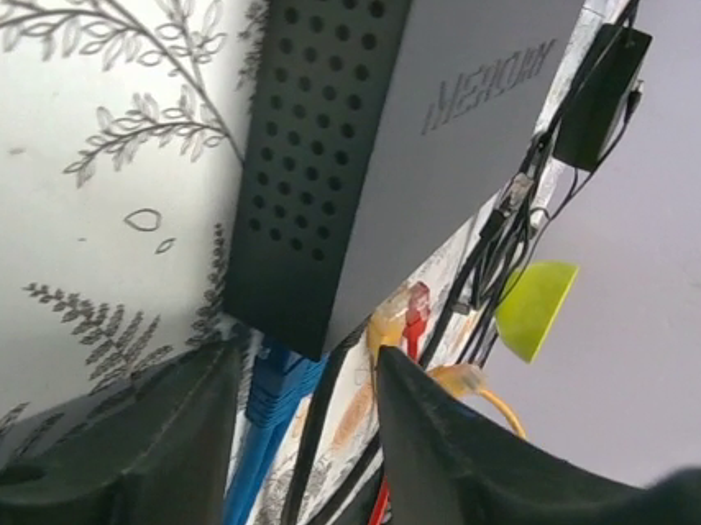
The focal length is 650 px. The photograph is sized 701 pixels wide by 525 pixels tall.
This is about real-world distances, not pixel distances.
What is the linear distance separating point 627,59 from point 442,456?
1.531ft

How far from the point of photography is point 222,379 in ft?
0.397

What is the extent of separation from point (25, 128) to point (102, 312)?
3.7 cm

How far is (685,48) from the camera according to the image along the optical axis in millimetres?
669

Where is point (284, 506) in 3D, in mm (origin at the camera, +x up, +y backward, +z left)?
(-100, -259, 27)

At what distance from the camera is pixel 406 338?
303 mm

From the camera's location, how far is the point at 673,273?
2.344ft

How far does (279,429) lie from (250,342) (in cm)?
2.8

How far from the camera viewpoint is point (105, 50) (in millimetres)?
81

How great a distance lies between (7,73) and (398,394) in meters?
0.076

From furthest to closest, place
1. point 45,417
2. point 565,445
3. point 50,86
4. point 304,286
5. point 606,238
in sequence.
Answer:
point 565,445, point 606,238, point 304,286, point 45,417, point 50,86

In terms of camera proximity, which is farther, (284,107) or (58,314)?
(284,107)

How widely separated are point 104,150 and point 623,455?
0.817 metres

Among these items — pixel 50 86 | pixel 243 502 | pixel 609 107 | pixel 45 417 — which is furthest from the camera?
pixel 609 107

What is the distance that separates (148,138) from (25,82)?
2.4 centimetres

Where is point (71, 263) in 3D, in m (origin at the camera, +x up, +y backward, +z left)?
(0.000, -0.092, 0.041)

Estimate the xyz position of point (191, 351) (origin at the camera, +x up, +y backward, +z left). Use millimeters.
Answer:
(-19, -133, 34)

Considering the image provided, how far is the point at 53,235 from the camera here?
0.086m

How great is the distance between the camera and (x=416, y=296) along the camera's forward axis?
0.273 metres

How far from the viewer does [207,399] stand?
0.351 feet

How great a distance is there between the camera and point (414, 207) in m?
0.149

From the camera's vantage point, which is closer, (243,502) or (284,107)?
(284,107)
